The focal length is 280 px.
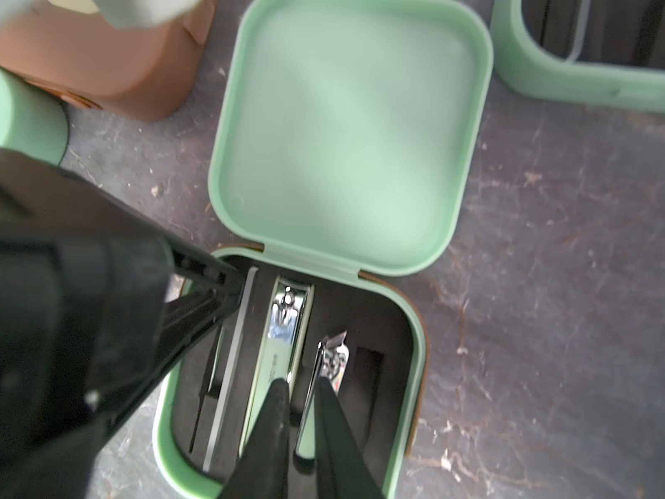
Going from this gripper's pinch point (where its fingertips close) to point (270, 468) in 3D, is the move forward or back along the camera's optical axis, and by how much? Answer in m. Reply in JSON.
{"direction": "back", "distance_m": 0.035}

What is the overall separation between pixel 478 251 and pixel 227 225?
12.0cm

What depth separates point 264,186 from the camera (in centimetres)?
14.0

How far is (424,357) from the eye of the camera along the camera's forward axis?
13.2cm

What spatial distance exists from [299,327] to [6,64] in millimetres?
186

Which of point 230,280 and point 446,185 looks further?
point 446,185

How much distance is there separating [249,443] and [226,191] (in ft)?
0.357

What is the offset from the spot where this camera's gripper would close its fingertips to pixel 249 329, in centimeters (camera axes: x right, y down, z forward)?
(-3.0, -1.3, 3.5)

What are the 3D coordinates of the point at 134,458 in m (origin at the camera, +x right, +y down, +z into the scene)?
(-0.105, 0.103, 0.139)

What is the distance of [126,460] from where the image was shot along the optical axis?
139 millimetres

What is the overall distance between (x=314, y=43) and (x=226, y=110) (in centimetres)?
5.5

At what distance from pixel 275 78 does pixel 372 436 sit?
0.549ft

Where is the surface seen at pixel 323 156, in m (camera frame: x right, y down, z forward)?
(-0.005, -0.043, 0.140)

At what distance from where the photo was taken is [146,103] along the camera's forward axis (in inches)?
5.08

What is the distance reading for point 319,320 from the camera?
132mm

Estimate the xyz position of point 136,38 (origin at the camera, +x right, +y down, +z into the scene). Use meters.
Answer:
(-0.090, -0.090, 0.117)

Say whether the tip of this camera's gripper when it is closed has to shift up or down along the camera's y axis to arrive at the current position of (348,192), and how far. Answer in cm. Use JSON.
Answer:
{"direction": "up", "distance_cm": 7.5}

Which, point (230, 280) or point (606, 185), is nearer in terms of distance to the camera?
point (230, 280)

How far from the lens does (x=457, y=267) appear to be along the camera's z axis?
138mm

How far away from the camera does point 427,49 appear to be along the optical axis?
14.1cm

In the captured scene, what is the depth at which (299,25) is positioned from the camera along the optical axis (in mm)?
139

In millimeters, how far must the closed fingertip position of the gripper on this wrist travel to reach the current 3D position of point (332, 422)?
24

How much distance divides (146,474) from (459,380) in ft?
0.539

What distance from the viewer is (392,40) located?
141mm

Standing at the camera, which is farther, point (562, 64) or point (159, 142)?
point (159, 142)
